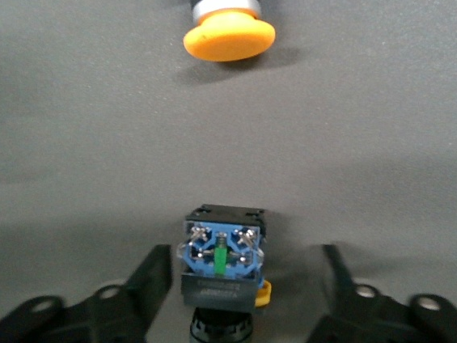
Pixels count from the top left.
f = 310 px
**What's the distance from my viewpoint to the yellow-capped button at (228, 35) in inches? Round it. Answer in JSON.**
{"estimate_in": 5}

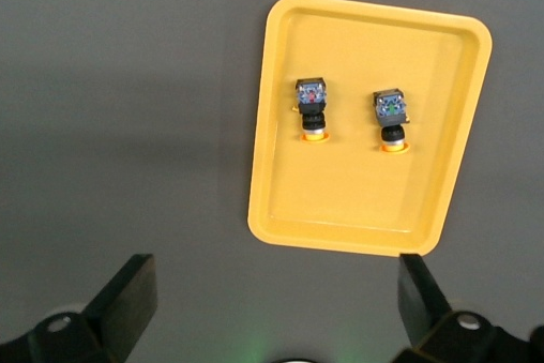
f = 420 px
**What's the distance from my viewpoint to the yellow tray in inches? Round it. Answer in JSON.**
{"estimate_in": 23}

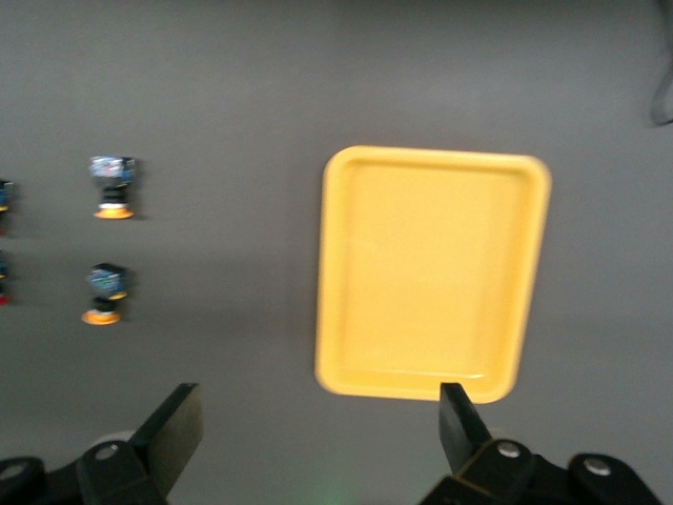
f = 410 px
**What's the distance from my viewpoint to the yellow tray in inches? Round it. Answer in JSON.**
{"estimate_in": 21}

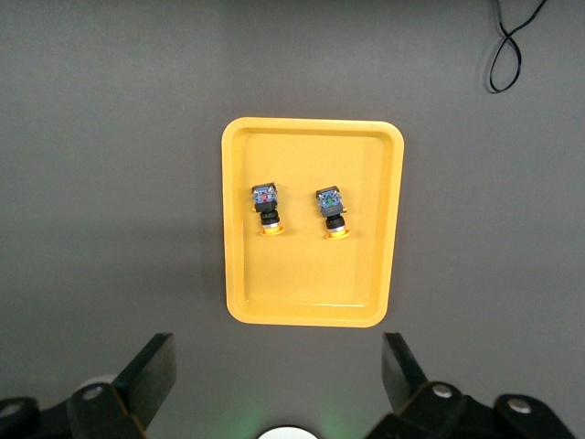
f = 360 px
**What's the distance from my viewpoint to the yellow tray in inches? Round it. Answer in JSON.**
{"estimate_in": 24}

